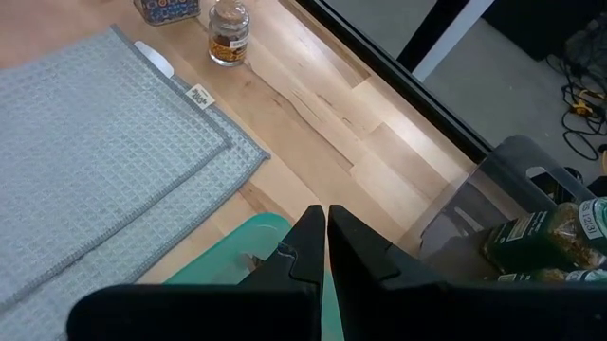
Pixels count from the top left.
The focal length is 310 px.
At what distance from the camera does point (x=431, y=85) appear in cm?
172.2 cm
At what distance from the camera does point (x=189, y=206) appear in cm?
26.1 cm
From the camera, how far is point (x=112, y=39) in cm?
30.5 cm
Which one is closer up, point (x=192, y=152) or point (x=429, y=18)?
point (x=192, y=152)
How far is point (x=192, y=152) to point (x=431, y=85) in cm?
171.5 cm
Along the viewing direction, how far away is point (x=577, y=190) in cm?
28.1 cm
